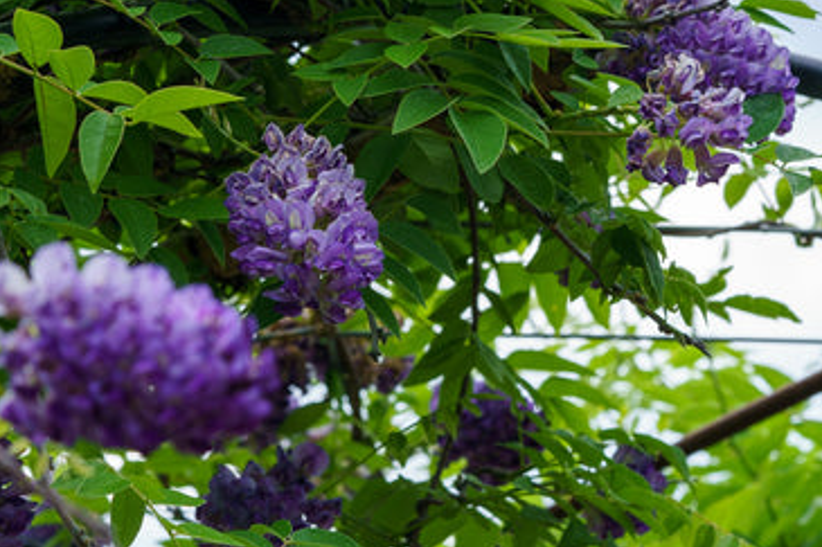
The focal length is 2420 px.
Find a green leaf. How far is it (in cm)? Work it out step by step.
Location: (55, 122)
Opposite edges: (46, 79), (57, 169)
Apparent span = sqrt((57 - 46)**2 + (169 - 79)**2) = 91 px
True span ~ 4.2 cm
Depth = focal length * true span / apparent span = 2420 * 4.2 / 91 = 111.7 cm
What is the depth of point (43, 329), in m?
0.760
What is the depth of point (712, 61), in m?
1.261
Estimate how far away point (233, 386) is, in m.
0.759
